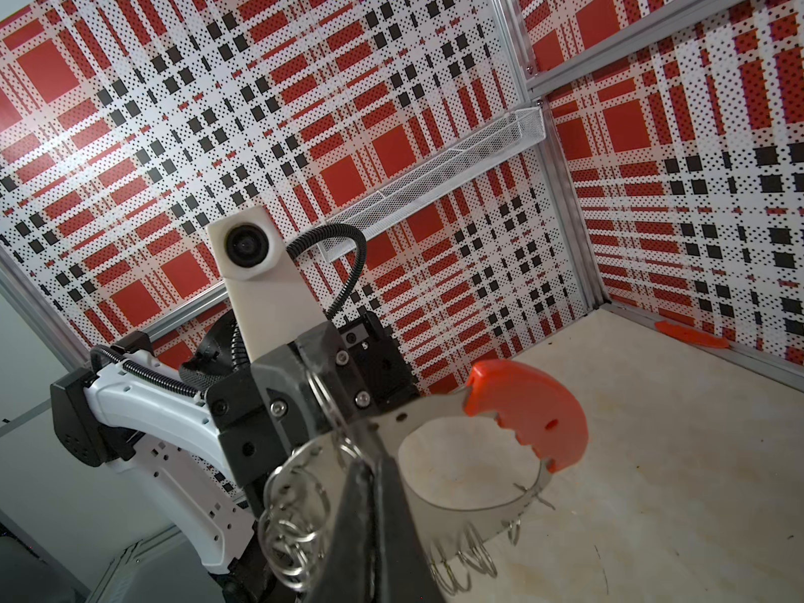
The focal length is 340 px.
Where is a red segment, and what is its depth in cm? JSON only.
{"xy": [42, 64], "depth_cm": 56.8}
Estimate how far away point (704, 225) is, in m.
0.503
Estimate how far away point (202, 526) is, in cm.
40.7
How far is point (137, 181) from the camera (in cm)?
63.0
